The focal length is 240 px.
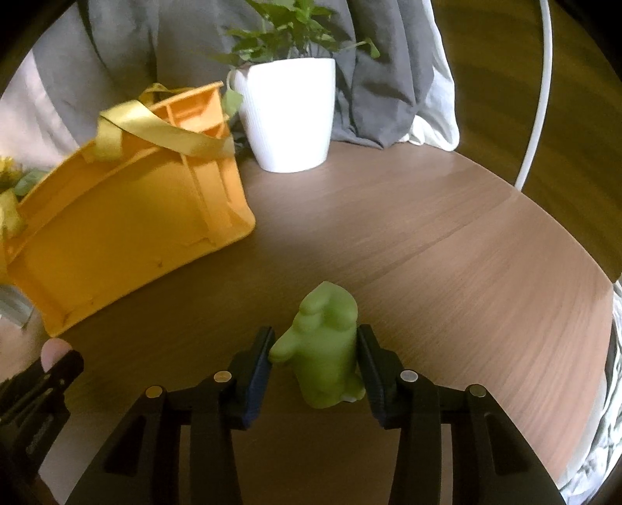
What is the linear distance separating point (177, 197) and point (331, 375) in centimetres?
16.7

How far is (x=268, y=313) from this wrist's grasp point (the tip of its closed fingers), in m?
0.051

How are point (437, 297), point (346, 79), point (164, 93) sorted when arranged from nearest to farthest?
point (437, 297)
point (164, 93)
point (346, 79)

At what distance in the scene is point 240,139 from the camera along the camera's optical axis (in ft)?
1.175

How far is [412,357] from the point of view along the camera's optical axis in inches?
5.49

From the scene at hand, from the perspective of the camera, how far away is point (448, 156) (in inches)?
13.58

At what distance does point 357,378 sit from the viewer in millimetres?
97

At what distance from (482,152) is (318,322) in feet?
1.402

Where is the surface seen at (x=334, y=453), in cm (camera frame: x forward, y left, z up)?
(10.4, -1.1, -10.4)

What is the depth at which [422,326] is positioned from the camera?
0.153 meters

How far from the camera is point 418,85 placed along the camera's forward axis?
28.1 centimetres

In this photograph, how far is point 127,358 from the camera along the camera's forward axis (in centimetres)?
13.9

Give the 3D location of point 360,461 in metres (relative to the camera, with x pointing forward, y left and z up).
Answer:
(0.099, -0.026, -0.109)

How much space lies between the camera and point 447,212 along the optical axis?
9.33 inches

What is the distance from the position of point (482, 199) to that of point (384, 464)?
31.9 cm

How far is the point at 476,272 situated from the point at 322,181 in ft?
0.668

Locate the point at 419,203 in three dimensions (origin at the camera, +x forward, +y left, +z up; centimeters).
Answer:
(24.8, -11.9, 7.2)

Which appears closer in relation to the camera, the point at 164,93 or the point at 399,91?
the point at 164,93

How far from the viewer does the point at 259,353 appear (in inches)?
3.43

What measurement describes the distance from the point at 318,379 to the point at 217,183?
16.0 cm

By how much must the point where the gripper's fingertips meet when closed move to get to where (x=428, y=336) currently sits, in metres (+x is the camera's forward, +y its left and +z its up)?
(0.018, -0.077, -0.012)

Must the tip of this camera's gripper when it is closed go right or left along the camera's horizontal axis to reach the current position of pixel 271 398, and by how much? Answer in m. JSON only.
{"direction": "left", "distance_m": 0.027}

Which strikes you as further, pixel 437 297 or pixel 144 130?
pixel 437 297

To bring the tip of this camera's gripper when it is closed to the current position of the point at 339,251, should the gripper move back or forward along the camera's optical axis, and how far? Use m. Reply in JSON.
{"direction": "forward", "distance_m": 0.075}

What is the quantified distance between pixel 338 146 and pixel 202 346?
0.356 metres

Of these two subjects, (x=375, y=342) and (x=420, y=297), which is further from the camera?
(x=420, y=297)

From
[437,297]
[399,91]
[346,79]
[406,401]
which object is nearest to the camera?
[406,401]
